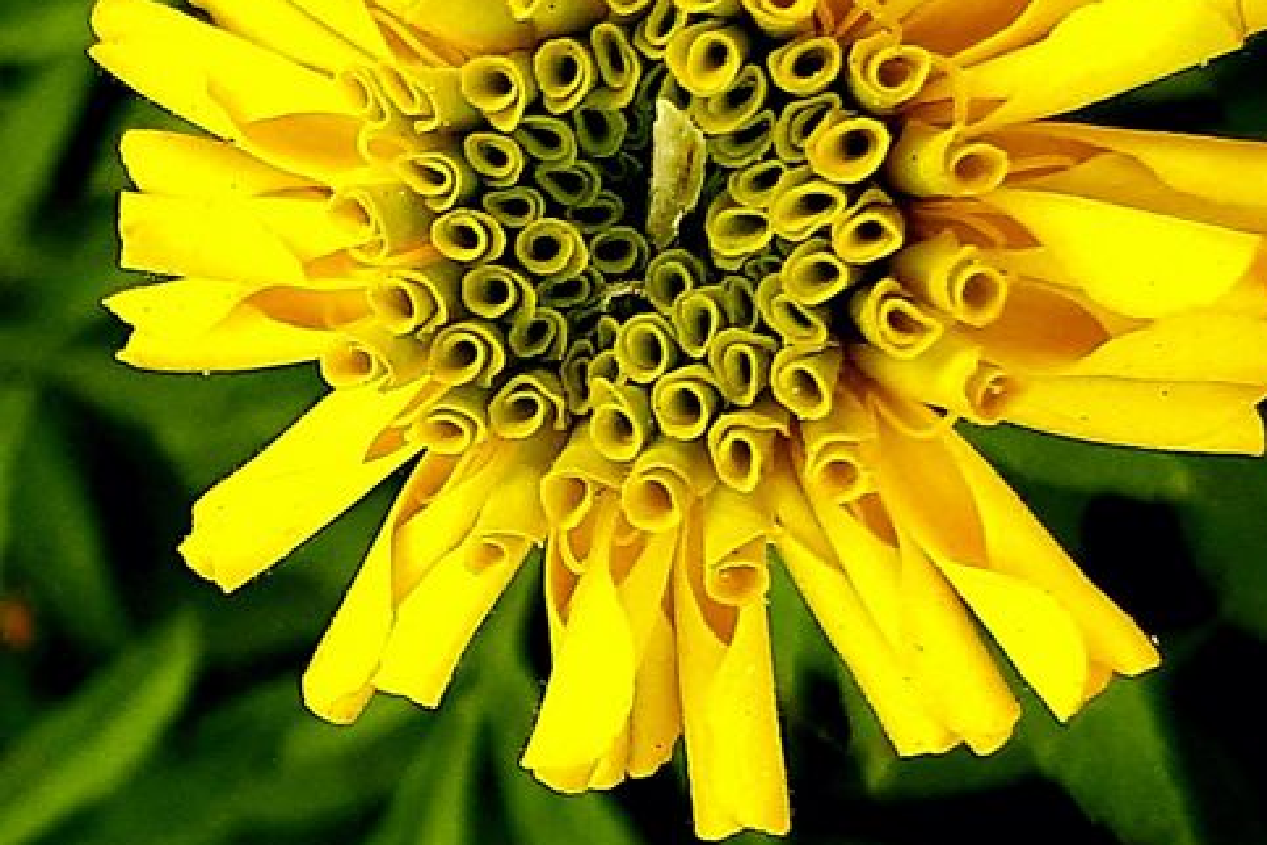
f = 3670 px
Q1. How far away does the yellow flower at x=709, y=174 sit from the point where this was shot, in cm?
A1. 14.3

